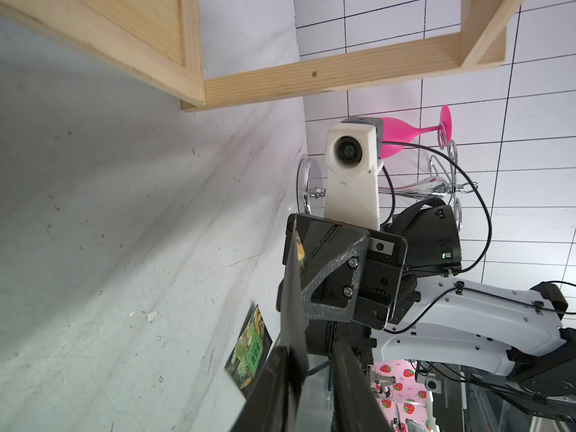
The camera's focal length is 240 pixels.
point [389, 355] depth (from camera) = 0.33 m.
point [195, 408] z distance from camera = 0.23 m.
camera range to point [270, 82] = 0.18 m.
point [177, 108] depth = 0.21 m.
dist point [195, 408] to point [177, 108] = 0.25 m.
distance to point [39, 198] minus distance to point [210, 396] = -0.12 m.
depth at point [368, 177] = 0.15 m.
